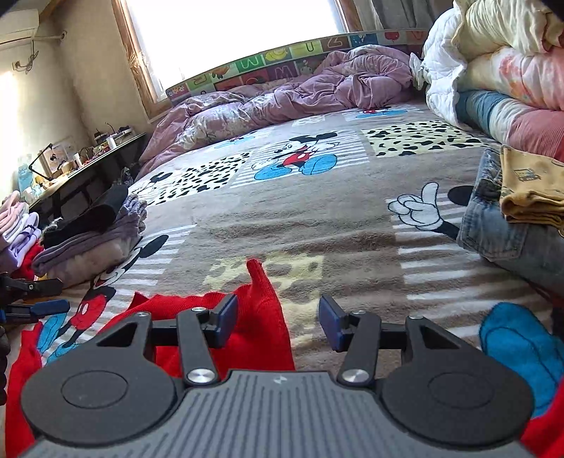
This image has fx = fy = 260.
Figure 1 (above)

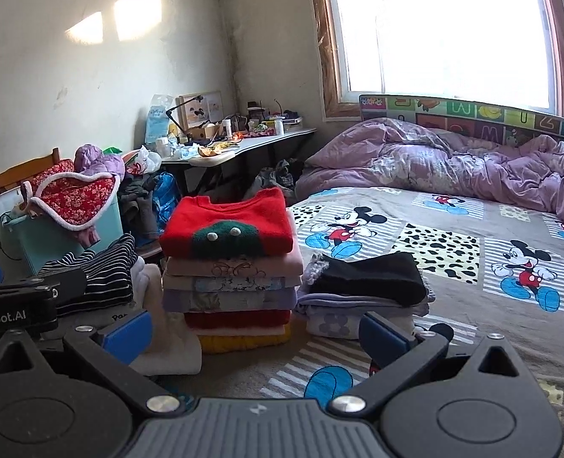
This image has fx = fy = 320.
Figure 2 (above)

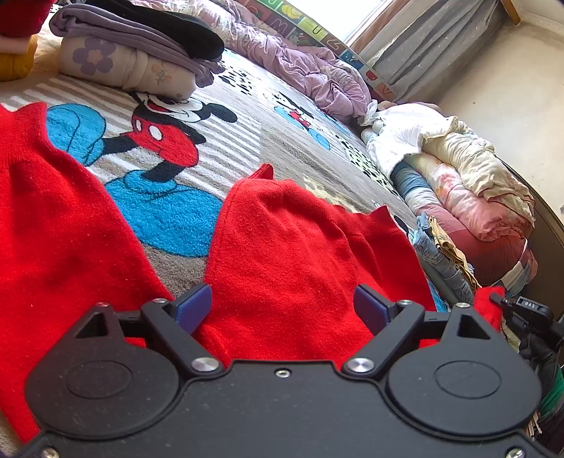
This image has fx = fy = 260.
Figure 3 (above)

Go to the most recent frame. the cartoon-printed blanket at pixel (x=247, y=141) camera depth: 366 mm.
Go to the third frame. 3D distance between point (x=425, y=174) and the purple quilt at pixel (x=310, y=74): 833 mm.
